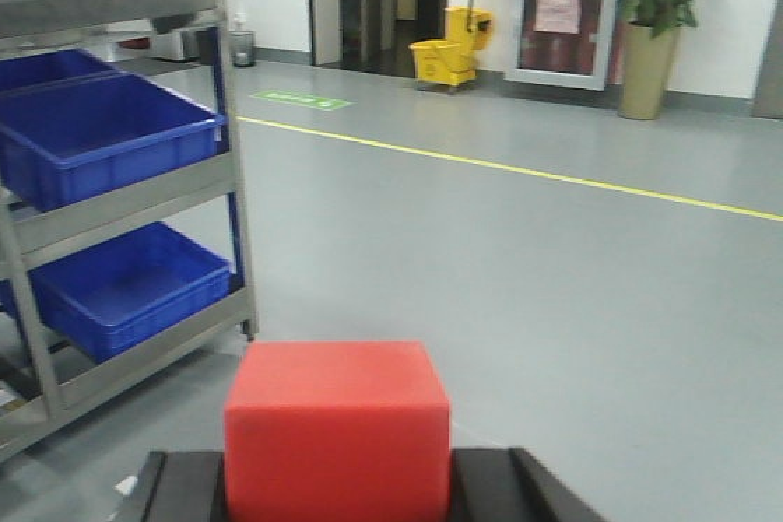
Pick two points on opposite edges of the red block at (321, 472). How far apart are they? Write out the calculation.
True size ~ 3.6 cm
Endpoints: (225, 473), (447, 471)
Size in the image = sqrt((447 - 225)**2 + (473 - 471)**2) = 222 px
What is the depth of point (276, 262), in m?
2.503
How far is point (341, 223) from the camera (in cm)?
281.4
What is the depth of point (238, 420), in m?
0.107
